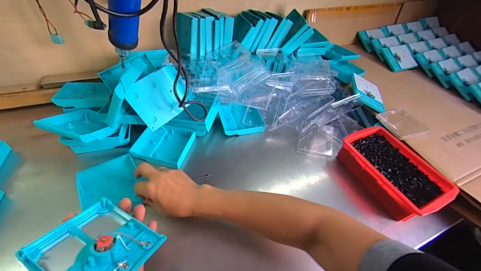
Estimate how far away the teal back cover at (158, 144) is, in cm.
48.6
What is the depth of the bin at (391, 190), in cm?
46.5
